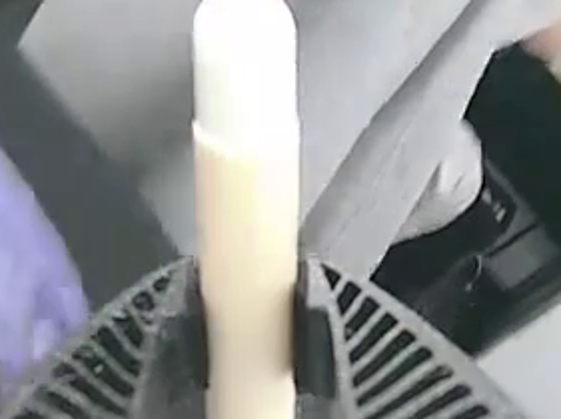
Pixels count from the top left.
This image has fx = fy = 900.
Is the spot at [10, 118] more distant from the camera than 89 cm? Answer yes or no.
No.
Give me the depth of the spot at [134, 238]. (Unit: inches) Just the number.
21.3
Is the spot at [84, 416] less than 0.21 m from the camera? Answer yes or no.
Yes.
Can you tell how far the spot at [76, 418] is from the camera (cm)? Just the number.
10.1
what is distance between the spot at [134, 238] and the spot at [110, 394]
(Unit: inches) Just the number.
17.5
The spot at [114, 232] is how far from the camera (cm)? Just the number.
53.6
